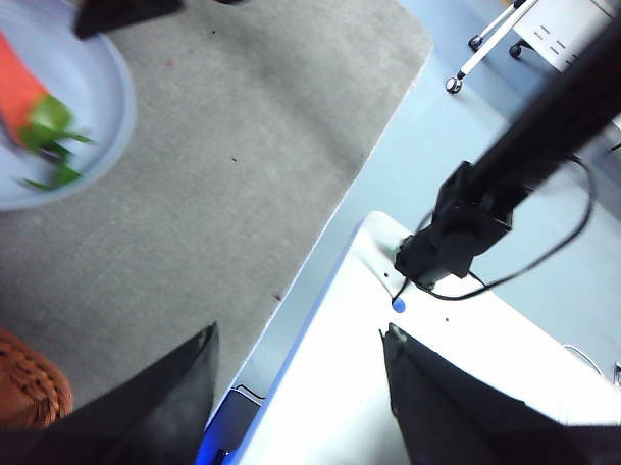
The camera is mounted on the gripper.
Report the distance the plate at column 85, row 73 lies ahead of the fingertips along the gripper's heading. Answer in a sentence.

Looking down the gripper's axis, the fingertips are behind the plate at column 85, row 73 by 0.364 metres.

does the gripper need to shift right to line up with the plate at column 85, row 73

No.

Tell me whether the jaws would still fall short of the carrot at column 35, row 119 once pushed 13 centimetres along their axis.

Yes.

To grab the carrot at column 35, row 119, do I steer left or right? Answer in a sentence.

In this image, the carrot at column 35, row 119 sits on the gripper's left.

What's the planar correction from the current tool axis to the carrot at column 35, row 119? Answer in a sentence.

To center the carrot at column 35, row 119 on the tool axis, the gripper moves 0.220 metres to the left and 0.035 metres up.

